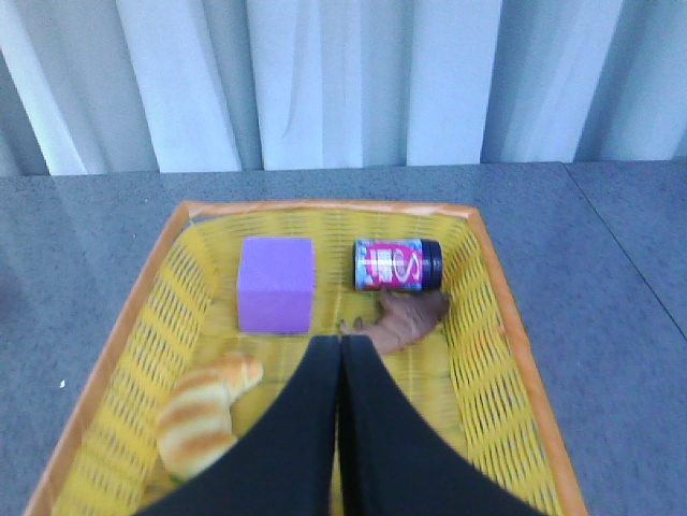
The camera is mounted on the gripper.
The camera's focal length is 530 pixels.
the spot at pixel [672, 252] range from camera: 55.3 cm
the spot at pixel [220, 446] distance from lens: 34.1 cm
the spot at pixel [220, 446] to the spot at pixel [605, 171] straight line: 57.0 cm
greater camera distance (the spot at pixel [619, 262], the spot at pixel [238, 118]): the spot at pixel [238, 118]
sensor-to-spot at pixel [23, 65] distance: 59.1 cm
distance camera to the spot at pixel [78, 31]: 58.8 cm
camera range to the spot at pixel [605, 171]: 66.9 cm
